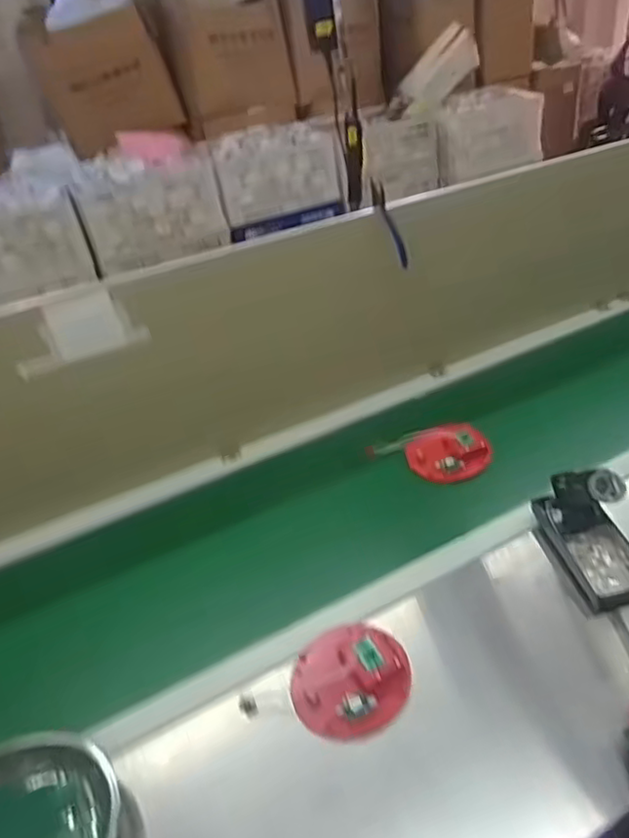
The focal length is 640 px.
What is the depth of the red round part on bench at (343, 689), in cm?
65.4
